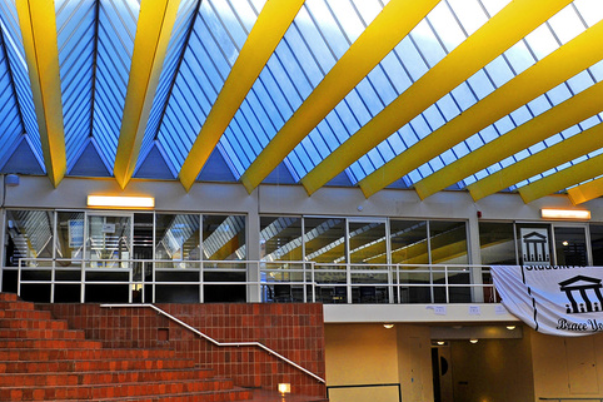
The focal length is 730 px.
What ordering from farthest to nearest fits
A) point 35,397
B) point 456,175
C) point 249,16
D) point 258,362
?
point 456,175 > point 258,362 > point 249,16 > point 35,397

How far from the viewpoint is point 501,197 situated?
71.2 feet

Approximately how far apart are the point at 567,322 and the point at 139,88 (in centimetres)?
1204

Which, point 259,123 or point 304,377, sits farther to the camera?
point 259,123

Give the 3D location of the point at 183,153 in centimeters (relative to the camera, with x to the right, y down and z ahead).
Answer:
(-341, -137, 2098)

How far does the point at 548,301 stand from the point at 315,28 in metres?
9.37

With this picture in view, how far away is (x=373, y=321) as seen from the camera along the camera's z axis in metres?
16.9

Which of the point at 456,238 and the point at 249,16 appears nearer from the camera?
the point at 249,16

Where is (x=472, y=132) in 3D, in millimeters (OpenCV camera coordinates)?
(3380, -1365, 14662)

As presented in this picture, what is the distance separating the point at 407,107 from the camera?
1350cm

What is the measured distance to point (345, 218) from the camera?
823 inches

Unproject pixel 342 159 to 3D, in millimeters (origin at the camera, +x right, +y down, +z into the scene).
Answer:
(944, -964, 17154)

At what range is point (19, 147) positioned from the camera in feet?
65.8

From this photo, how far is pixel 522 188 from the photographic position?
2121cm

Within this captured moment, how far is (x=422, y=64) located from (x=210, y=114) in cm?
415

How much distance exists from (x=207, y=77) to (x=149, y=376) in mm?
7510

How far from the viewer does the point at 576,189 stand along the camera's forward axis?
21472mm

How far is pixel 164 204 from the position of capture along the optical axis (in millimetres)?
19723

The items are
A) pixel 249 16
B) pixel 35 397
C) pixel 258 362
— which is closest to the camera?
pixel 35 397

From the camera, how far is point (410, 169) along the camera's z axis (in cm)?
1732

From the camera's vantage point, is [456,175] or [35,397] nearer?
[35,397]

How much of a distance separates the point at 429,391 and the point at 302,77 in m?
9.34

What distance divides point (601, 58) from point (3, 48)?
1152 cm
